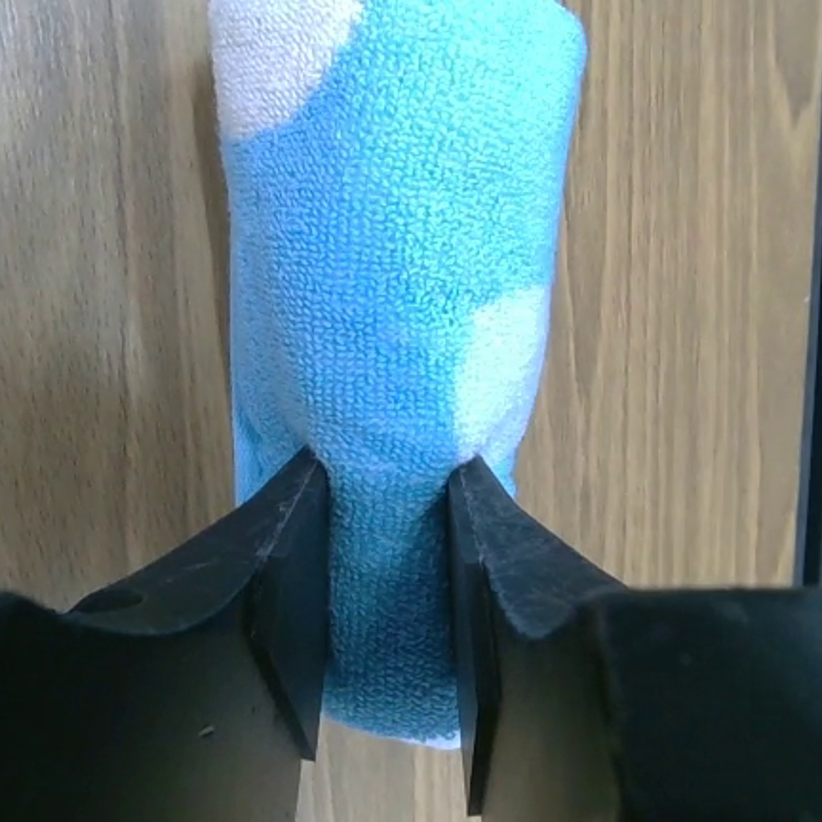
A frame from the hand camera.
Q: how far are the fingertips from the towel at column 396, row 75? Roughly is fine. 3 inches
